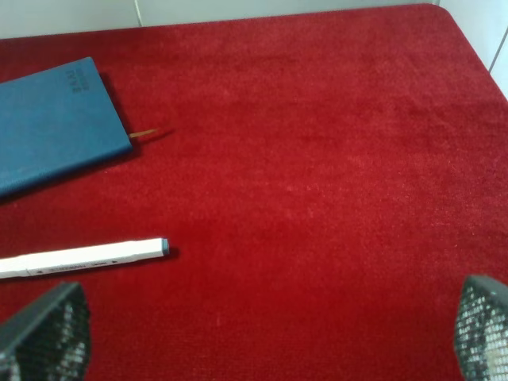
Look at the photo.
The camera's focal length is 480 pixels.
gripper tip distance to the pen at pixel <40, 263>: 34 centimetres
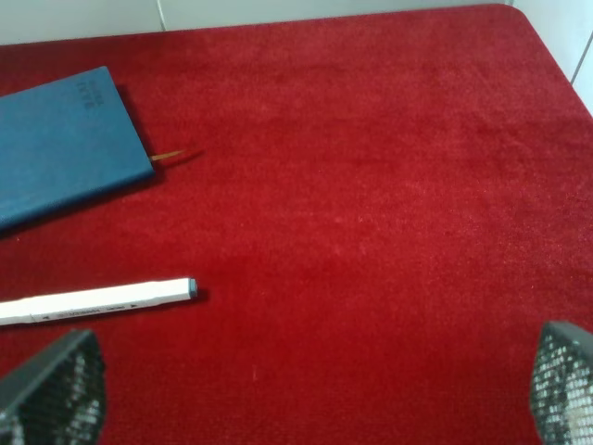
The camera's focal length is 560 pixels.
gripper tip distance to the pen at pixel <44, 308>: 34 centimetres
